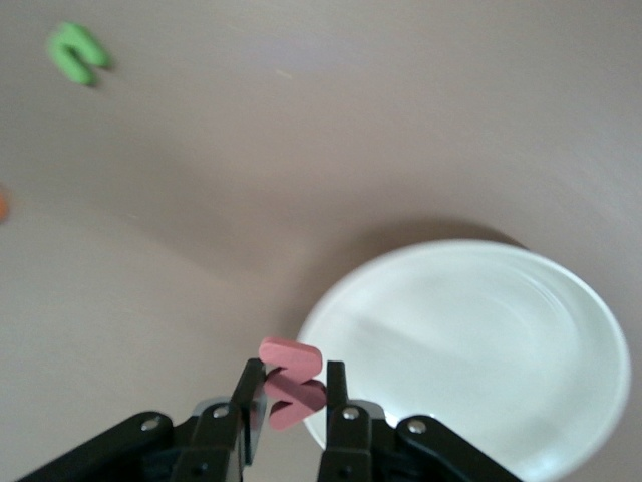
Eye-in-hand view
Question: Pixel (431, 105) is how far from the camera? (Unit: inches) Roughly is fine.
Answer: About 8 in from the camera.

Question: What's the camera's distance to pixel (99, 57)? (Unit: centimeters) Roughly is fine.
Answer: About 21 cm.

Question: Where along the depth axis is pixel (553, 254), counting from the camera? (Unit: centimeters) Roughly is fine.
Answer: About 23 cm from the camera.

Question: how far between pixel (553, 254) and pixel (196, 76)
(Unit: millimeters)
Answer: approx 229 mm

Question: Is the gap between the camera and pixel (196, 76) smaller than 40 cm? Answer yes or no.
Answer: Yes

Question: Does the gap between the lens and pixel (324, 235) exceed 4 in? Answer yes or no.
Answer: Yes

